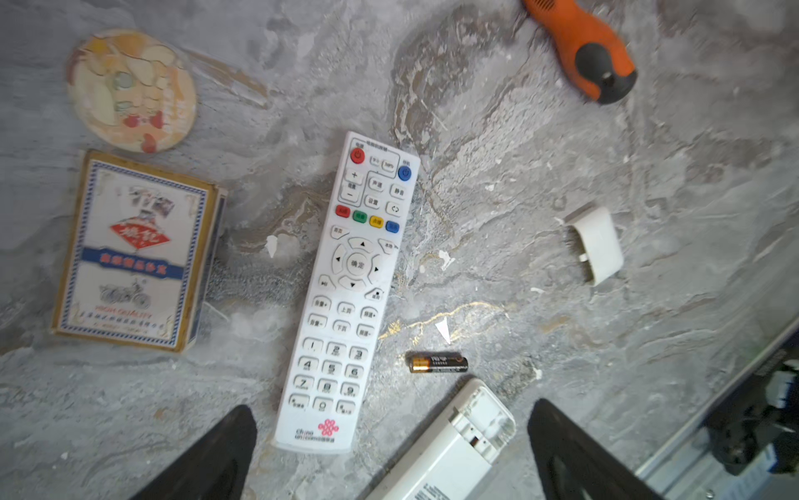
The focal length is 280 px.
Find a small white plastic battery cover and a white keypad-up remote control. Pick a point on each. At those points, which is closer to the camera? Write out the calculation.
Small white plastic battery cover: pixel (596, 245), depth ≈ 22.1 cm
White keypad-up remote control: pixel (346, 294), depth ≈ 17.1 cm
Compare the depths: 17.1 < 22.1
Answer: white keypad-up remote control
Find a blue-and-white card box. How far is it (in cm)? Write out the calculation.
Location: (134, 251)
Edges: (123, 342), (156, 170)
Size in pixels = √((156 − 123)² + (342 − 170)²) = 175 px
Physical size ≈ 8.6 cm
Distance = focal length × physical size ÷ size in pixels = 280 × 8.6 ÷ 175 = 13.8 cm
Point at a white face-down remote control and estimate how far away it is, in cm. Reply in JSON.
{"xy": [458, 442], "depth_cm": 19.9}
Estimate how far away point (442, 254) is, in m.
0.204
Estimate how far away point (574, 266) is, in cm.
23.2
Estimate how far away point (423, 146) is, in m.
0.195
